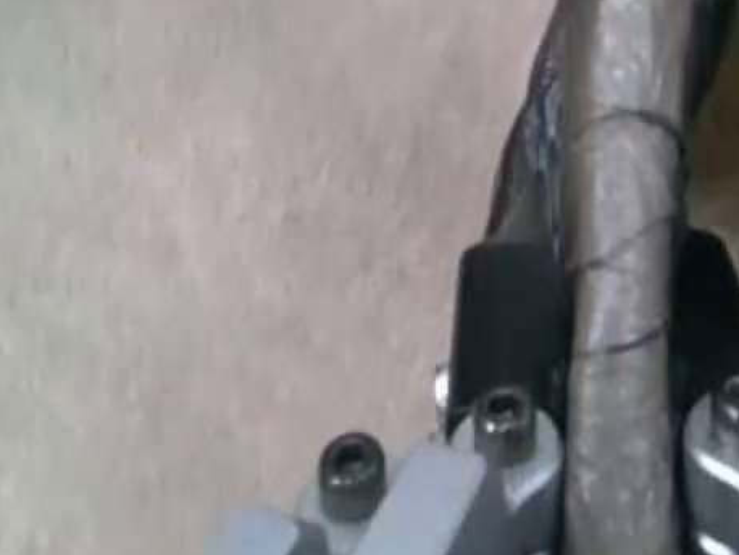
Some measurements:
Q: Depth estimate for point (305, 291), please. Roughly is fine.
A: 459 mm
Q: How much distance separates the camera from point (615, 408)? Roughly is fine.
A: 97 mm
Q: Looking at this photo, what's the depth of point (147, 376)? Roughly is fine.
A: 448 mm
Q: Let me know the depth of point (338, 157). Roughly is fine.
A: 489 mm
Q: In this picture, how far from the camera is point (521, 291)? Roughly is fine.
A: 118 mm
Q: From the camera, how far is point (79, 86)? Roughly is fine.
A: 518 mm
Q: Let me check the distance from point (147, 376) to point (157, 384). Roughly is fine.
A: 6 mm
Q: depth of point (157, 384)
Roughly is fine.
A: 446 mm
